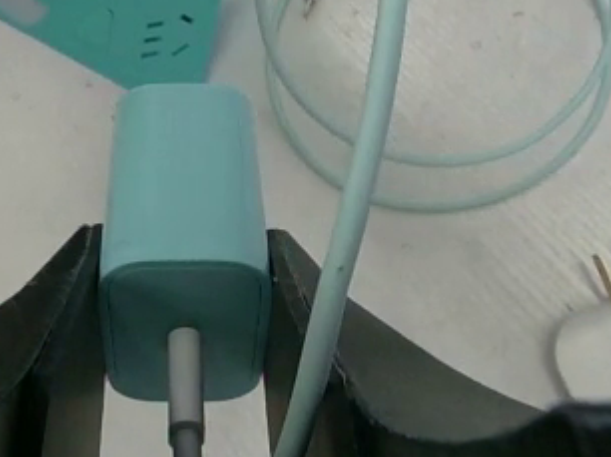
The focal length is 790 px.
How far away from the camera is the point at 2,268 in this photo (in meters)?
0.33

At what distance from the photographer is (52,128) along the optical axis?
1.090 feet

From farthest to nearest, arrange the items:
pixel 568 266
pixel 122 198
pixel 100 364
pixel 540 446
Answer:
1. pixel 568 266
2. pixel 122 198
3. pixel 100 364
4. pixel 540 446

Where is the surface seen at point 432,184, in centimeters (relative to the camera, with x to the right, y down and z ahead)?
(4.5, -1.7, 29.7)

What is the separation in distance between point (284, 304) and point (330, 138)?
20.2 cm

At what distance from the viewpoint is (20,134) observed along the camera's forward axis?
335 mm

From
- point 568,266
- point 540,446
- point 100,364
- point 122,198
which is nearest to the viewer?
point 540,446

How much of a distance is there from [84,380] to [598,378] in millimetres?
230

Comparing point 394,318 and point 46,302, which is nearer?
point 46,302

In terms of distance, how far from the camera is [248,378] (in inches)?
3.18

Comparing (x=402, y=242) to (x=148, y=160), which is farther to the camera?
(x=402, y=242)

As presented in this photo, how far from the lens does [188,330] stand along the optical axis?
0.12 m

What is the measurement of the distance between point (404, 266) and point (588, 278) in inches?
2.39

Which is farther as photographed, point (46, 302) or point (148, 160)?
point (148, 160)

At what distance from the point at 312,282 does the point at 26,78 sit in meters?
0.27

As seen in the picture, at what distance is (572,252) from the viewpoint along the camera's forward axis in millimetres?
285

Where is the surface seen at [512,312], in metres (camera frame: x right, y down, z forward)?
(0.070, 0.028, 0.286)

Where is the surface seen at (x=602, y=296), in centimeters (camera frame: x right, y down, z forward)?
(9.8, 2.2, 28.2)

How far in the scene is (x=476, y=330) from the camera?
0.29m

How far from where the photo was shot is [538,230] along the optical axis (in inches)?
11.33

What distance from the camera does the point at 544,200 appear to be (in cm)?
28.9

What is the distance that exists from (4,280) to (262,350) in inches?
10.57

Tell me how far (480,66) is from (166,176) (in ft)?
0.65
